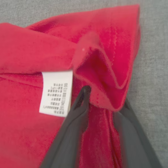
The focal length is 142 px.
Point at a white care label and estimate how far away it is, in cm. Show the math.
Pixel: (56, 93)
Edge pixels: (54, 115), (57, 72)
Apparent size = √((57 - 54)² + (115 - 72)²) = 43 px
Actual size ≈ 3.0 cm
Distance from the camera = focal length · actual size / apparent size = 142 · 3.0 / 43 = 9.9 cm
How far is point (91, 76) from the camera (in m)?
0.088
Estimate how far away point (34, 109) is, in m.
0.103
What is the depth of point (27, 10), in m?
0.141
